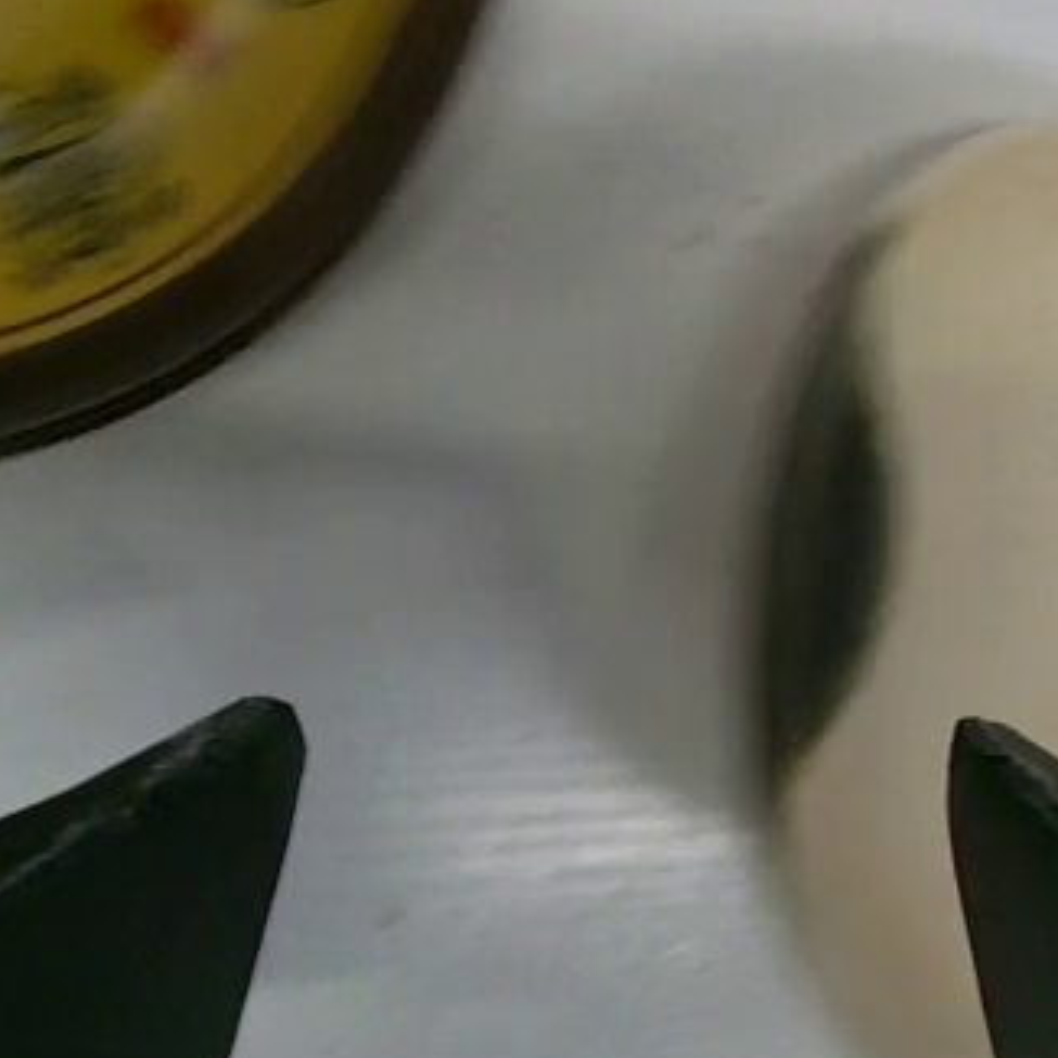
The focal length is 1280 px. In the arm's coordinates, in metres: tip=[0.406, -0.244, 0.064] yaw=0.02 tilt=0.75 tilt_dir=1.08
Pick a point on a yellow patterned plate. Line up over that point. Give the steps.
Yellow patterned plate: pixel (21, 96)
Where the gripper would land: (509, 650)
Error right in the picture: about -0.057 m
Error up in the picture: about 0.071 m
Picture right, in the arm's axes = (cos(yaw), sin(yaw)) = (cos(0.02), sin(0.02)) = (1.000, 0.020)
Picture up, in the arm's axes = (-sin(yaw), cos(yaw)) = (-0.020, 1.000)
Move = error right * picture right + error up * picture up = -0.057 * (1.000, 0.020) + 0.071 * (-0.020, 1.000) = (-0.058, 0.070) m
Goal = tip + move = (0.406, -0.244) + (-0.058, 0.070) = (0.348, -0.174) m
Distance to move = sqrt((-0.058)^2 + 0.070^2) = 0.091 m
Lined up already (within 0.02 m)? 0.091 >= 0.02, so no
